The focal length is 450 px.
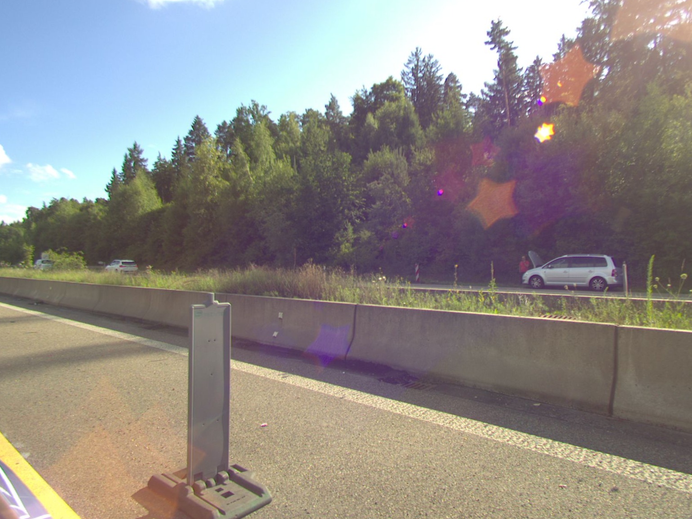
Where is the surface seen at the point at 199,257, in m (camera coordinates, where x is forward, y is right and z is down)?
(53.28, -17.18, -0.23)

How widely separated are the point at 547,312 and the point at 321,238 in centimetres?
3632

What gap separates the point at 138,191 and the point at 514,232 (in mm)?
59079

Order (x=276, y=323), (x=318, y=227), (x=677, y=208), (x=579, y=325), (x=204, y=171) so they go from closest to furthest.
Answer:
(x=579, y=325) → (x=276, y=323) → (x=677, y=208) → (x=318, y=227) → (x=204, y=171)

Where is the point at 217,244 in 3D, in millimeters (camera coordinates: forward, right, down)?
(49919, -14221, -1632)

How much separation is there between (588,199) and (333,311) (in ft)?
69.7

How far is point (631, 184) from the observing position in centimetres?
2190

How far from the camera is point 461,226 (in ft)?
89.7

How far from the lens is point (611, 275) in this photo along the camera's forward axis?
18.8 m

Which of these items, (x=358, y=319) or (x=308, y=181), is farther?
(x=308, y=181)

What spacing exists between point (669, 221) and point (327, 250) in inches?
1030

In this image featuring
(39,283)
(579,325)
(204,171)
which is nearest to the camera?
(579,325)

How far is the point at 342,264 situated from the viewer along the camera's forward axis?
120ft

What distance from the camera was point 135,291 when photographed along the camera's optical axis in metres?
12.1

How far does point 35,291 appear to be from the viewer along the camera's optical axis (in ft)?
62.1

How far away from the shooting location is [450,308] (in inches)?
257

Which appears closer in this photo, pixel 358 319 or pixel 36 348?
pixel 358 319

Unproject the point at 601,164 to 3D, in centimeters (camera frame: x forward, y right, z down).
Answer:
(2263, 1316, -474)

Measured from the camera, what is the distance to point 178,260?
57170 mm

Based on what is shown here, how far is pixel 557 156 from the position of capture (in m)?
23.7

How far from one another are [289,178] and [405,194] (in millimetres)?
14894

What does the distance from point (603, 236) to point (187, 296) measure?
71.9ft

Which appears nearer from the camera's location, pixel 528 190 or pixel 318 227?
pixel 528 190
